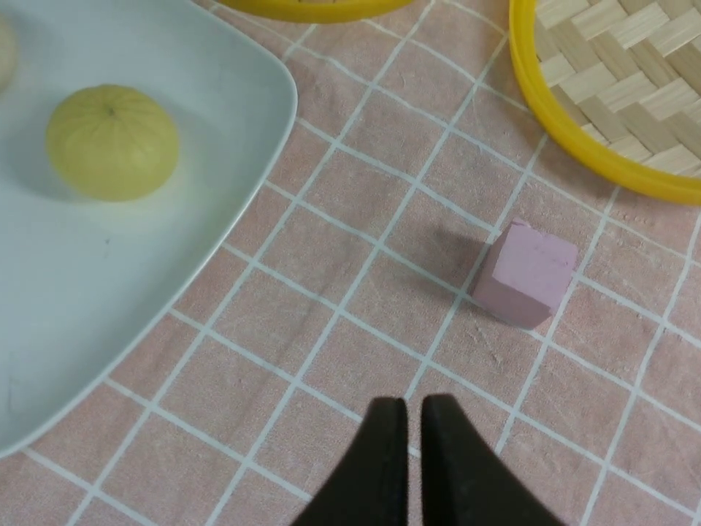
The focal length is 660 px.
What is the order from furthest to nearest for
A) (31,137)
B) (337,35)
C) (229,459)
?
(337,35) > (31,137) > (229,459)

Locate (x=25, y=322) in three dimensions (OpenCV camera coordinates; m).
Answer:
(-0.141, 0.026, 0.297)

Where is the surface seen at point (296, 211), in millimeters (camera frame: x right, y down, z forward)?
(-27, -26, 335)

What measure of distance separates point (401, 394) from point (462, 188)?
4.52 inches

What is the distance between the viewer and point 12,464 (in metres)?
0.279

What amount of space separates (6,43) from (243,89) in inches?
4.27

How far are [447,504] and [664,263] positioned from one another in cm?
30.5

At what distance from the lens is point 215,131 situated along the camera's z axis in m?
0.339

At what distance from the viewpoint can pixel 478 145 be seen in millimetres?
360

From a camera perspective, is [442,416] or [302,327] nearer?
[442,416]

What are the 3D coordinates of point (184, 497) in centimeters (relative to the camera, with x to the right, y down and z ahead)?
(-6.9, 9.8, 28.0)

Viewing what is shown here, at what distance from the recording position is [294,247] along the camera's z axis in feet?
1.075

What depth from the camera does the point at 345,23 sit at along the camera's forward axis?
381 millimetres

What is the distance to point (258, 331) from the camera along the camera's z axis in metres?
0.310

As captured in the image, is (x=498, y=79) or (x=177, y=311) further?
(x=498, y=79)

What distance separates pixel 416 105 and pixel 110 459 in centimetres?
23.3

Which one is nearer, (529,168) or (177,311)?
(177,311)

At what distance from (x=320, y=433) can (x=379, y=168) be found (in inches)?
5.50

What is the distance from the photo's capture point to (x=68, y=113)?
291mm

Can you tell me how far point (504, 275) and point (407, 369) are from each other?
0.064 metres

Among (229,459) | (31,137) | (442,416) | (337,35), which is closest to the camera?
(442,416)

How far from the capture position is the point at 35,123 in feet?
1.089

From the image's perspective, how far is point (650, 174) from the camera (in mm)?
337
